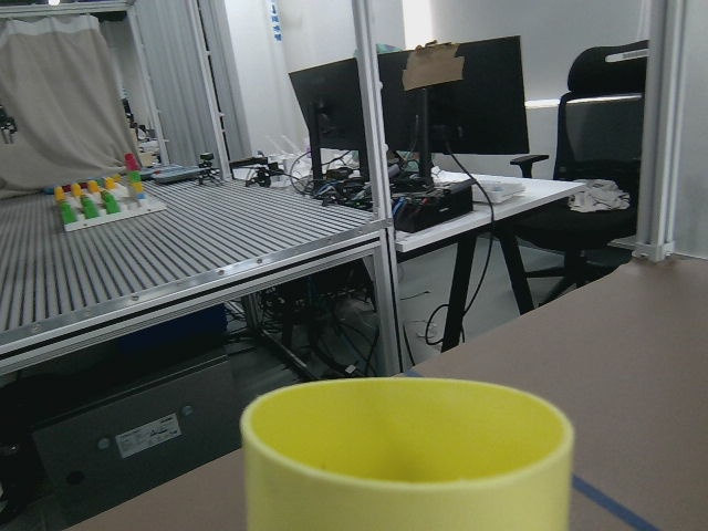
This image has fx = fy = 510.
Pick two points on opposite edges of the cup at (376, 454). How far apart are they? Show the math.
Physical span ≈ 6.7 cm
Endpoints: (245, 454), (571, 454)
Span in pixels = 571 - 245 = 326 px
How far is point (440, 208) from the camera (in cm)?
124.7
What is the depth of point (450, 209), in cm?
127.2
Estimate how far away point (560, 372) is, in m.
0.503
